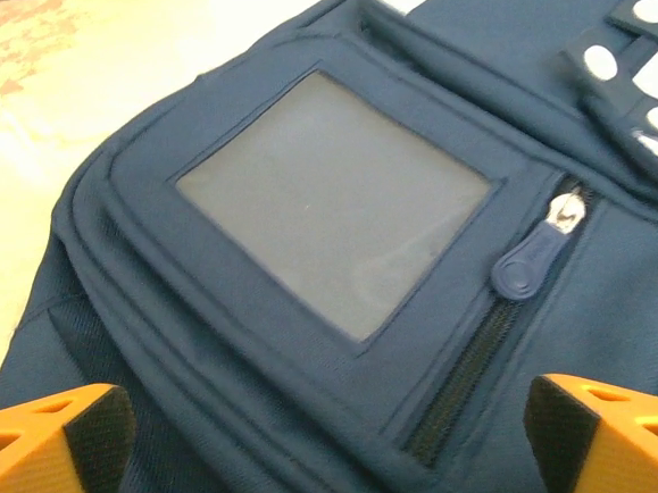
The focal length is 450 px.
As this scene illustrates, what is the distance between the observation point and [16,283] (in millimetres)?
192

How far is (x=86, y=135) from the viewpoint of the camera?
0.807 feet

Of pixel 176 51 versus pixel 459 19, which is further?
pixel 176 51

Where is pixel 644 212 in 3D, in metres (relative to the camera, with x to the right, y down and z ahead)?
(0.104, -0.011, 0.147)

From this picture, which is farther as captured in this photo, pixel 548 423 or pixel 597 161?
pixel 597 161

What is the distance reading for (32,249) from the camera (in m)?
0.202

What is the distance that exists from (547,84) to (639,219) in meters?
0.060

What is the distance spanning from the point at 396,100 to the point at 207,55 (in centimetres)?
15.8

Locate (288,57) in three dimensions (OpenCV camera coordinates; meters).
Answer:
(-0.019, -0.086, 0.200)

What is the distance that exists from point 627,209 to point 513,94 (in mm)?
58

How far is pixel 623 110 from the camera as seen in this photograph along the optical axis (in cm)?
15.8

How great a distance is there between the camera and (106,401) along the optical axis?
85 mm

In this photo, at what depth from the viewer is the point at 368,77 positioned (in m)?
0.188

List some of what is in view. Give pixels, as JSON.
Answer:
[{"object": "grey window pocket", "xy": [336, 200]}]

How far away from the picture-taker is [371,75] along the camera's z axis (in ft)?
0.619

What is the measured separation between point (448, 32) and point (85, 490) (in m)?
0.197

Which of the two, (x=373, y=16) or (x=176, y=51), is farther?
(x=176, y=51)

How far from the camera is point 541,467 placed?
9.0 centimetres
